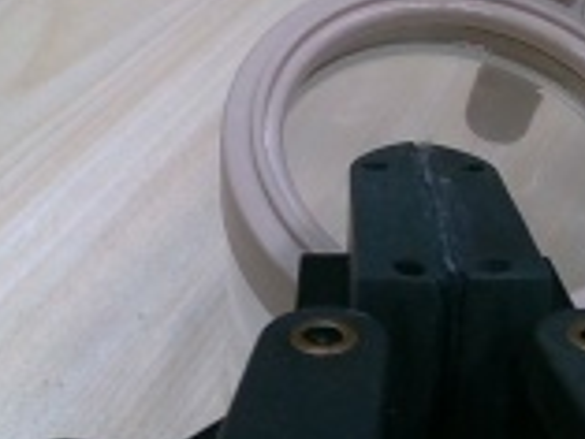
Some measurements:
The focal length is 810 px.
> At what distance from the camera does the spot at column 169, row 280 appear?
roughly 218 millimetres
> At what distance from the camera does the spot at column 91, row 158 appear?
roughly 240 millimetres
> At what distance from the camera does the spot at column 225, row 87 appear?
roughly 258 millimetres
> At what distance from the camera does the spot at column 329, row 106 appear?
roughly 138 millimetres
